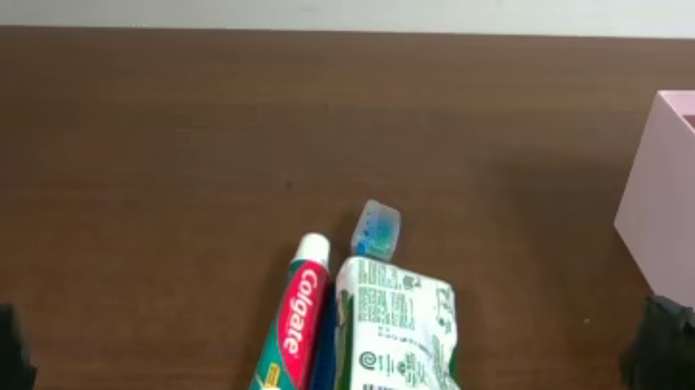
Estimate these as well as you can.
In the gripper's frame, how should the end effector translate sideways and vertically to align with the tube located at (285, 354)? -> Left 0.8 in and down 5.5 in
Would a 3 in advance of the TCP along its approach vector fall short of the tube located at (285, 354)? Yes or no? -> Yes
